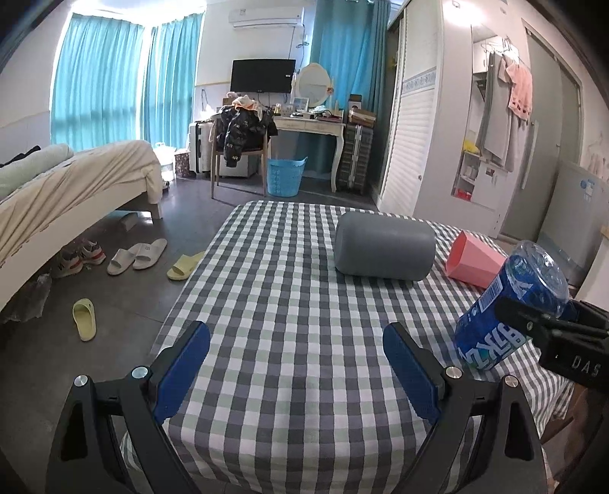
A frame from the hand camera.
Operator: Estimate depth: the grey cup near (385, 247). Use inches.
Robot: That's 8.6 inches.
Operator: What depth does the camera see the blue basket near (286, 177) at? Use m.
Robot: Roughly 1.883 meters from the viewpoint.
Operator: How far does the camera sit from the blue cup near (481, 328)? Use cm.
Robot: I'd estimate 14.1 centimeters.
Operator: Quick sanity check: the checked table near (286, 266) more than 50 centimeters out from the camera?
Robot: no
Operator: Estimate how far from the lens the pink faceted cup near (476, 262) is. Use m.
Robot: Its depth is about 0.233 meters.
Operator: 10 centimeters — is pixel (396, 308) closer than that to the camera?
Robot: no
